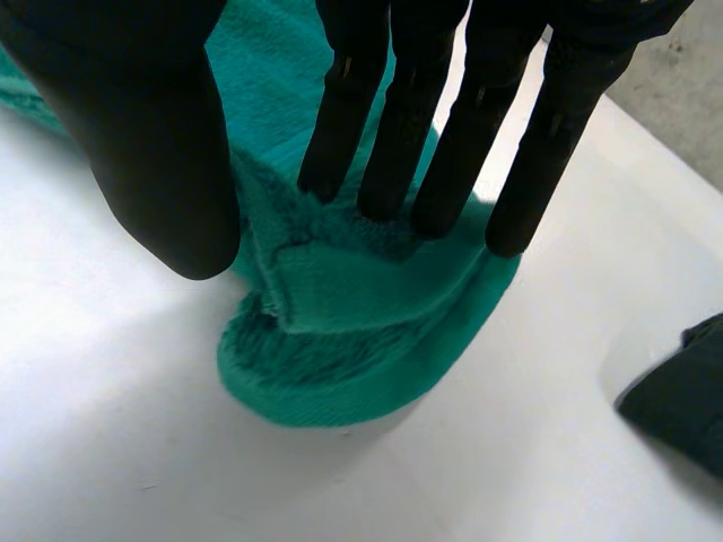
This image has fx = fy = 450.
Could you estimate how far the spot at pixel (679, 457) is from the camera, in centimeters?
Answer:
21 centimeters
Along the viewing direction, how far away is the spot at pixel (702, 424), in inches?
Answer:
8 inches
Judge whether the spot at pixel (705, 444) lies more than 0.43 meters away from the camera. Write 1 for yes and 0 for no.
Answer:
0
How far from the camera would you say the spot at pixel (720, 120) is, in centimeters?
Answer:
49 centimeters
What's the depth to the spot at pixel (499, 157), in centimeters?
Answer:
35 centimeters
